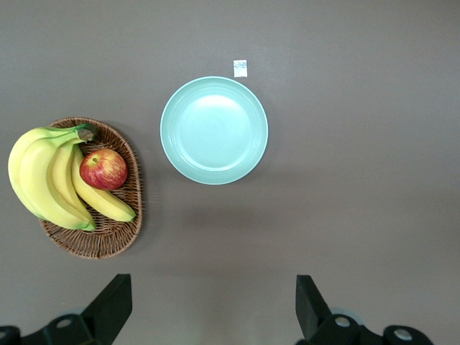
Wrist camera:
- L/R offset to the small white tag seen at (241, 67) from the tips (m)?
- Should be 0.026 m to the right.
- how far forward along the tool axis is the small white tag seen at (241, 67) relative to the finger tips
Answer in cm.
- 36.7 cm in the pointing direction.
